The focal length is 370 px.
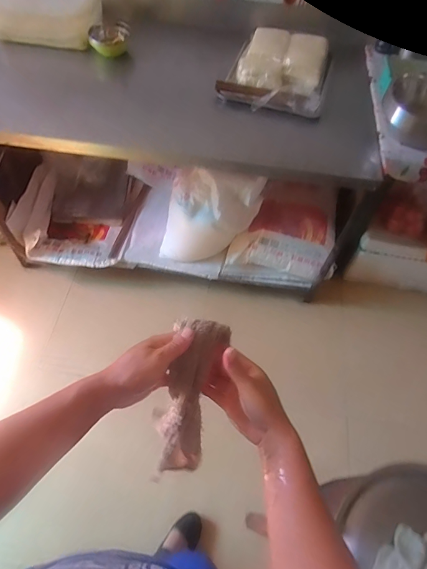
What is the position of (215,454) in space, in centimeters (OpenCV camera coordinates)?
(0.7, 58.1, 127.9)

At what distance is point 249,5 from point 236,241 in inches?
32.26

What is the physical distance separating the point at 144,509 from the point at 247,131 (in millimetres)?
1244

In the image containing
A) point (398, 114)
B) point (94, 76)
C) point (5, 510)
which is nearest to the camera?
point (5, 510)

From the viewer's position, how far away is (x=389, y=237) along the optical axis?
1561 millimetres

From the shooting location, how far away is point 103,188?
1737mm

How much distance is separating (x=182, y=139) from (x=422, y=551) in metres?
1.141

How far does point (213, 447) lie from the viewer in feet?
4.211

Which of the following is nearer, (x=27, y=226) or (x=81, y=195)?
(x=27, y=226)

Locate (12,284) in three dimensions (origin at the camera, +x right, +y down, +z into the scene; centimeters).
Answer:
(-91.1, -0.1, 169.4)

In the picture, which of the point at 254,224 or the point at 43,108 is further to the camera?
the point at 254,224

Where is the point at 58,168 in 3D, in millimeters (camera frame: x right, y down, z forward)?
(-714, -536, 1724)

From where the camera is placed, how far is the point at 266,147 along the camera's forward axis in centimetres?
120.1

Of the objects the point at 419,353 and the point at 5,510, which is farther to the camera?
the point at 419,353

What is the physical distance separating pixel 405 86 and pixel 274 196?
599mm

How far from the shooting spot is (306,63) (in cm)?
119.9

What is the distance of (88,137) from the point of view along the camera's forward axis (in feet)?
3.921

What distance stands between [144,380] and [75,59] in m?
1.278

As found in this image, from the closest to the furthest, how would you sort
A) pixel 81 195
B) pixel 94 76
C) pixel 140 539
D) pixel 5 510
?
pixel 5 510
pixel 140 539
pixel 94 76
pixel 81 195

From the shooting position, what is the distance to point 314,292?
5.263 feet

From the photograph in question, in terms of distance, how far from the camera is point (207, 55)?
1.258 m

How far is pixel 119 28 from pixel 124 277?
91.1 cm

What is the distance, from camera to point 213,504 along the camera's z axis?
1.230 m
